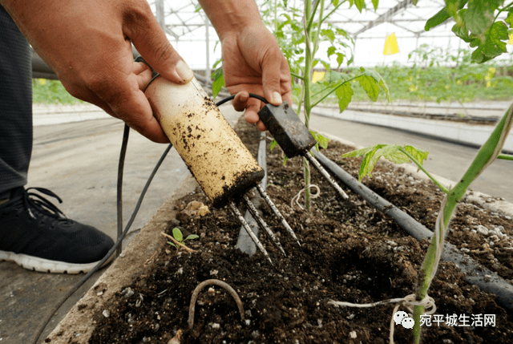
Q: The green leaf at [385, 153] from the dirt-covered sensor body at [204, 139], distance, in centimeters? Roughly is fine. Reply in plain English.
A: The actual distance between the green leaf at [385, 153] and the dirt-covered sensor body at [204, 139] is close to 19 cm.
Q: The spot at pixel [323, 271] from the spot at pixel [126, 264], distance, in centimeters? Roughly is fine. Reply in plain English.
A: The actual distance between the spot at pixel [323, 271] and the spot at pixel [126, 264] is close to 24 cm.
Q: The spot at pixel [101, 6] from the spot at pixel [14, 107], distance, in centimeters? Roughly is fine. Reply in plain English.
A: The actual distance between the spot at pixel [101, 6] and the spot at pixel [14, 107] is close to 30 cm.
Q: Distance of the green leaf at [385, 153] from the lens, in centimeters? Roughly is fine. Reply in plain English.
A: The green leaf at [385, 153] is at a depth of 29 cm.
Q: I need to know: is the dirt-covered sensor body over 60 cm from the camera? Yes or no?
A: No
